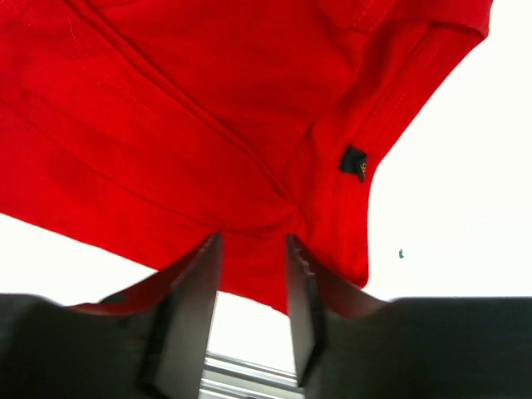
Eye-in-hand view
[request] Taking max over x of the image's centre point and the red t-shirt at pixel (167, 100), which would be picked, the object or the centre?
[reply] the centre
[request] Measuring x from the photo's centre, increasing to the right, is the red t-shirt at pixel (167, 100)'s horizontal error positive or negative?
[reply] negative
